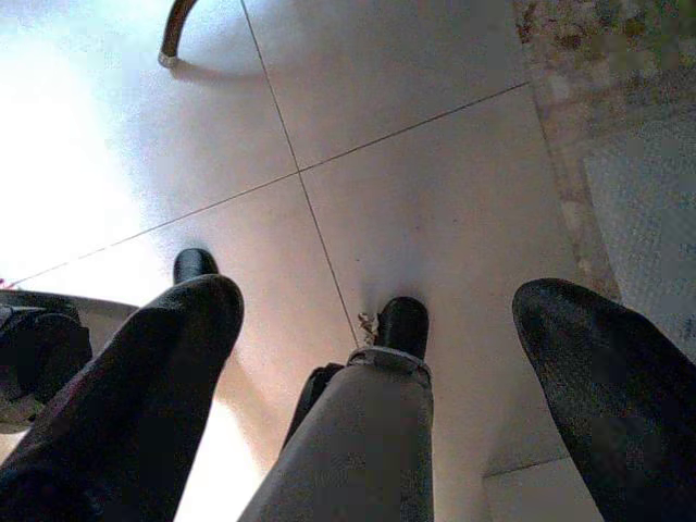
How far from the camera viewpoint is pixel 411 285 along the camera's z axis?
0.62 m

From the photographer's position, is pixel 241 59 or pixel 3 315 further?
pixel 241 59

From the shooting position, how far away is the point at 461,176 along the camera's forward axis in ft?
1.96

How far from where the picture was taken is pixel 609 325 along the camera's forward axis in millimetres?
73

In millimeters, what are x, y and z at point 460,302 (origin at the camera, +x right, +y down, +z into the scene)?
(155, 65, 610)

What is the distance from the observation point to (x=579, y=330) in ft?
0.25

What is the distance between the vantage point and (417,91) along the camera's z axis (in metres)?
0.59

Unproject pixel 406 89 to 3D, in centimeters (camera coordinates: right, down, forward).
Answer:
(7.8, -22.5, 59.6)

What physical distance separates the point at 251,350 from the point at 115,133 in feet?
1.23

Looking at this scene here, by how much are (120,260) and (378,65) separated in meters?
0.47

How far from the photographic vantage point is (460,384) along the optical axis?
61.7cm

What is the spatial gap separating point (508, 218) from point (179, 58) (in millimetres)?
509

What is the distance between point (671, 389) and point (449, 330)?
1.863 ft

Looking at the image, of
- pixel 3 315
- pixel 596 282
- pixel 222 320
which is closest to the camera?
pixel 222 320

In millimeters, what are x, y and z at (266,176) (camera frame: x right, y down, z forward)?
(-115, -112, 625)

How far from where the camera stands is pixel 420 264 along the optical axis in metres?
0.61

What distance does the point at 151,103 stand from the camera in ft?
2.07

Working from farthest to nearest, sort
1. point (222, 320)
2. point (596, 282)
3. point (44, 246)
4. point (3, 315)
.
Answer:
point (44, 246), point (596, 282), point (3, 315), point (222, 320)

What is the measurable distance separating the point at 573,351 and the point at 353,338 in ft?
1.84

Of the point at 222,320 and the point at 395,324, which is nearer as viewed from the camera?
the point at 222,320

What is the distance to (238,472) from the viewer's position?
661 millimetres

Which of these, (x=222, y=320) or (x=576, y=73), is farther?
(x=576, y=73)

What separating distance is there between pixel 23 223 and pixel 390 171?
0.56 metres
